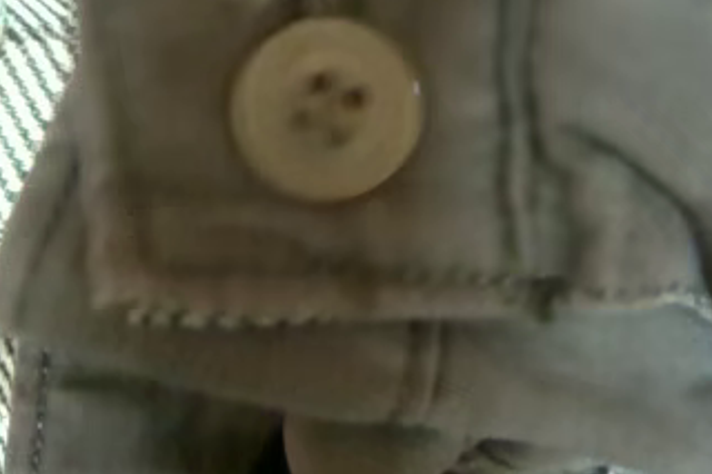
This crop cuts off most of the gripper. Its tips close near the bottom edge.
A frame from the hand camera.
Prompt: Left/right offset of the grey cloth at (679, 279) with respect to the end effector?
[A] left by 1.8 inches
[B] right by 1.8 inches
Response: B

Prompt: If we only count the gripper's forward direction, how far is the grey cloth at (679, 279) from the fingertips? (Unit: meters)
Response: 0.010 meters

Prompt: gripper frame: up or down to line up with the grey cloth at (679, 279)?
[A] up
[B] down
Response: A

